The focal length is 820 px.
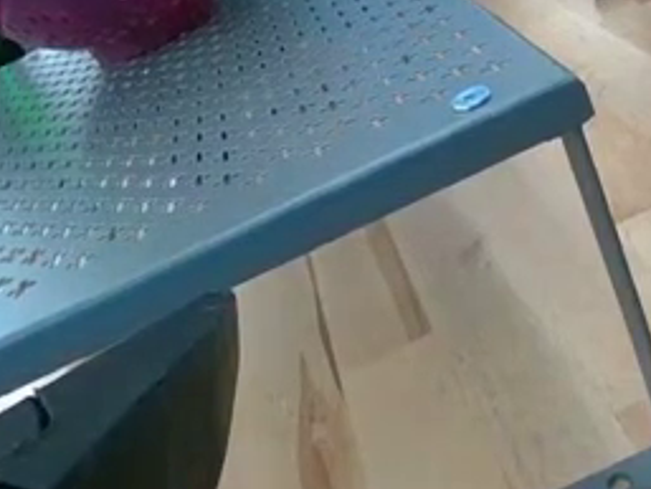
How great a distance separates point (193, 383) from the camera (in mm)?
88

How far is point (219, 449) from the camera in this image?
0.100m

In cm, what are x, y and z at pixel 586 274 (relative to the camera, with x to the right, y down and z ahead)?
(10.9, 1.3, 33.8)

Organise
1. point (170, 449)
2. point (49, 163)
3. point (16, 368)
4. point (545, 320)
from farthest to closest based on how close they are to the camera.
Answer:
point (545, 320) > point (49, 163) > point (16, 368) > point (170, 449)

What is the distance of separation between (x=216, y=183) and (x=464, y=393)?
0.163 metres

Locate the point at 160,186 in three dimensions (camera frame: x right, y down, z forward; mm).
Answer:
(-41, -15, 208)

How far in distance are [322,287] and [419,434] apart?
0.113 metres

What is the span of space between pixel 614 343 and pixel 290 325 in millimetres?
152

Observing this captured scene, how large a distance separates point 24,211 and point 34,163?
0.036 meters

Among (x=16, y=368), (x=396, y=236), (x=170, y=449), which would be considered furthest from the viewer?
(x=396, y=236)

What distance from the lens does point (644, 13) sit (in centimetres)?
50.3

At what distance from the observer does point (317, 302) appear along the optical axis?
39.9 cm

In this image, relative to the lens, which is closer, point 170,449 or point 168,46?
point 170,449

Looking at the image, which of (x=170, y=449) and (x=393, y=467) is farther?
(x=393, y=467)

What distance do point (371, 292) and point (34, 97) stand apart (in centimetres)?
17.0

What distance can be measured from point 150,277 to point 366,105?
0.214 ft

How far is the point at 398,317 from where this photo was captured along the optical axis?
366mm

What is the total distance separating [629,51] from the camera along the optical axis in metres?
0.476

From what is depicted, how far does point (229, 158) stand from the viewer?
20.6cm

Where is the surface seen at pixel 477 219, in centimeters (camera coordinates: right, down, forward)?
(7.5, -1.3, 39.8)

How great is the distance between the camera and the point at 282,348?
0.382 m

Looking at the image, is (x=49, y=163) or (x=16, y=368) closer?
(x=16, y=368)

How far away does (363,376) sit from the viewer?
0.348 m
